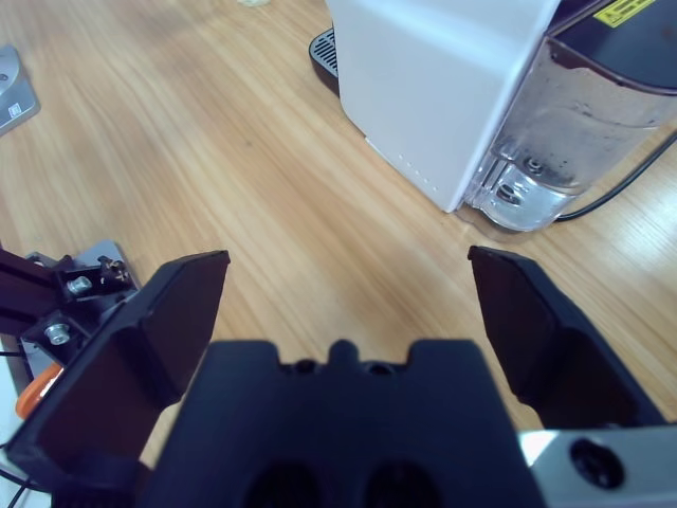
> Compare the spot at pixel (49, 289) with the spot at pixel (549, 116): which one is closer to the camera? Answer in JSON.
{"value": "spot at pixel (549, 116)"}
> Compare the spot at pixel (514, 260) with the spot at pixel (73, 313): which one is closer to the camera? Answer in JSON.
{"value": "spot at pixel (514, 260)"}
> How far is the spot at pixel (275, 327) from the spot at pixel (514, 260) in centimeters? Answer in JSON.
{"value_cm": 21.8}
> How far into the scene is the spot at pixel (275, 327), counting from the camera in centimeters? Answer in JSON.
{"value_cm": 27.3}
